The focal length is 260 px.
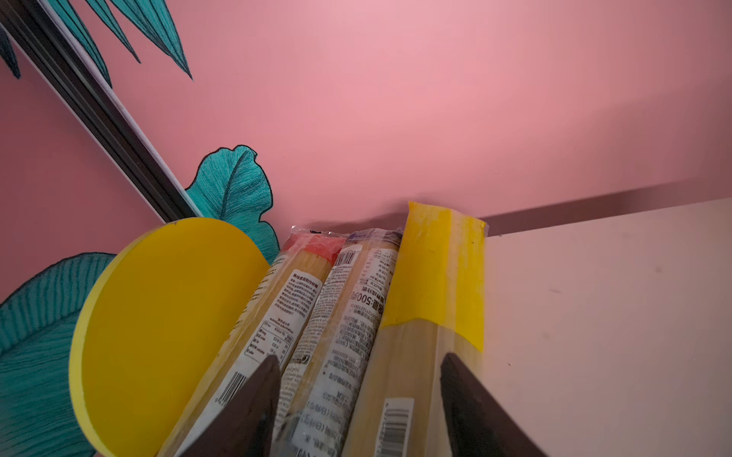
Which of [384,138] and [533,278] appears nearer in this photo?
[533,278]

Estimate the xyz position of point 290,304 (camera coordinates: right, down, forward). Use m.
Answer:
(-0.064, 0.073, 0.239)

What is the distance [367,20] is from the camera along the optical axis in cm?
26.6

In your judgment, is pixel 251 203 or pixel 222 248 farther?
pixel 251 203

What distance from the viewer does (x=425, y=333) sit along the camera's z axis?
0.554 feet

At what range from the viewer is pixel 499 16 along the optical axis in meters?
0.249

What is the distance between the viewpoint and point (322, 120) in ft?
1.074

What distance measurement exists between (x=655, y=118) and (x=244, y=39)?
1.508 feet

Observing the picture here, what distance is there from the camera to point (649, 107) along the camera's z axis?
0.895 feet

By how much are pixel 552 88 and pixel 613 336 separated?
234 mm

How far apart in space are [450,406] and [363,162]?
0.295 meters

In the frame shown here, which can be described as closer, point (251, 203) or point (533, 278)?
point (533, 278)

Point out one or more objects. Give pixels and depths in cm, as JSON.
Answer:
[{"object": "yellow side panel", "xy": [166, 317], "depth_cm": 21.0}]

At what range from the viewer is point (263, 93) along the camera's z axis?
31.8cm

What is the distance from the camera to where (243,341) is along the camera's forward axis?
8.11 inches

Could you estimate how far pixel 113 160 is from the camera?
1.171 ft

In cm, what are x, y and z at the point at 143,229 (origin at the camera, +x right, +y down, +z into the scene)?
(-32.0, 1.2, 38.2)

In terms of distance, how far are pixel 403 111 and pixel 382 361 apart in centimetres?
25.4
